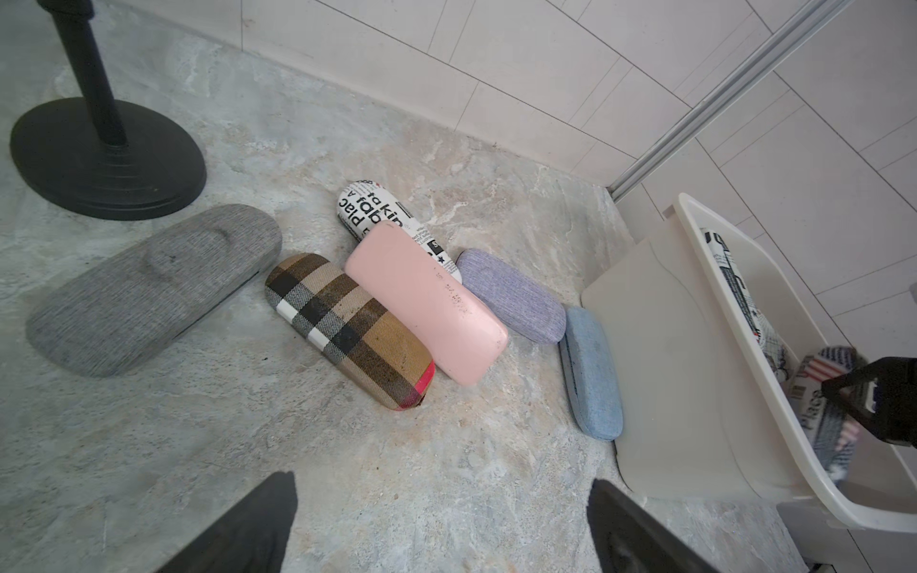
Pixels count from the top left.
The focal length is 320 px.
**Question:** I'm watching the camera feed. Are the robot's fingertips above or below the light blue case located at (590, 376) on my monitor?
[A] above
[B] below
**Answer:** B

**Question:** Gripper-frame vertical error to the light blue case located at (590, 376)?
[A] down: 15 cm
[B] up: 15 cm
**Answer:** A

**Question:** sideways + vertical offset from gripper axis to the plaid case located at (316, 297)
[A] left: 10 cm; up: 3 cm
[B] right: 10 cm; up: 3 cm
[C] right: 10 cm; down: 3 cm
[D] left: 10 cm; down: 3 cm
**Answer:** D

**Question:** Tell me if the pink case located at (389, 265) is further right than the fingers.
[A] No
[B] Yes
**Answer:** A

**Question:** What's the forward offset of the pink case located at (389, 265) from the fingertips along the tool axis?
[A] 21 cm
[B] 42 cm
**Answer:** A

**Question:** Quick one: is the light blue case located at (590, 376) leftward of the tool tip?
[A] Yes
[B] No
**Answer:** B

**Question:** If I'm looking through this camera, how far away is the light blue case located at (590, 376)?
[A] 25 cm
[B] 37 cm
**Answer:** B

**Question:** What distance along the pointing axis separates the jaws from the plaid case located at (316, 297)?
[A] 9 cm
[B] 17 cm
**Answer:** B

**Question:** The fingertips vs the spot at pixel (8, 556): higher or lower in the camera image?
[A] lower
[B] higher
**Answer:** B

